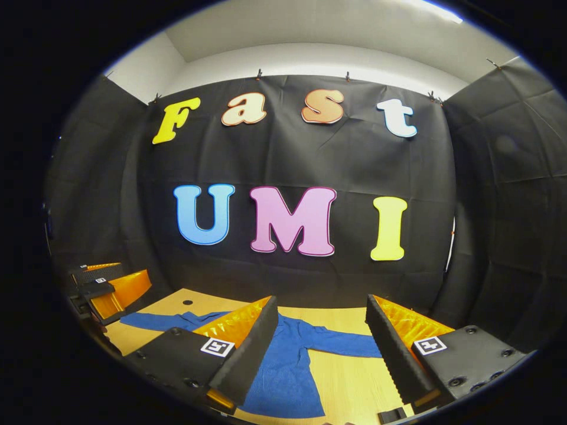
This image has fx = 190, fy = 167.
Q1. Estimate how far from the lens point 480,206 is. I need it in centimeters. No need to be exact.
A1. It's roughly 50 cm from the lens.

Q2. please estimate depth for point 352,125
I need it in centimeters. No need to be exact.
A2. 74 cm or so.

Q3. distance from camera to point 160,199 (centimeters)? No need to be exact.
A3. That's 84 cm.

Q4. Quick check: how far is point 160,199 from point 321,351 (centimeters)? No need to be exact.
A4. My estimate is 103 cm.

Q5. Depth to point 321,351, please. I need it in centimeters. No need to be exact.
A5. Depth: 43 cm.

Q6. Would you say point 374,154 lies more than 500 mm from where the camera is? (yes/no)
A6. Yes

